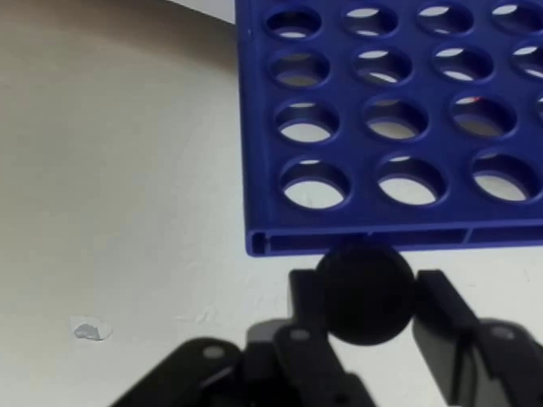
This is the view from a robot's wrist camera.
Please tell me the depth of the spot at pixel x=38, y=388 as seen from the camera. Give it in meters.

0.263m.

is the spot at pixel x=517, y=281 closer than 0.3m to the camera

No

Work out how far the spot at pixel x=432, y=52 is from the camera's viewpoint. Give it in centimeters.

I'd estimate 24.5cm.

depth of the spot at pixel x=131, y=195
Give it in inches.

13.7in from the camera.

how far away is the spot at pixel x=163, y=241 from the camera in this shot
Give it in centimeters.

33.8cm.

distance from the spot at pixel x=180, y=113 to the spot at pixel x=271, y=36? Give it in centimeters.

I get 16.6cm.

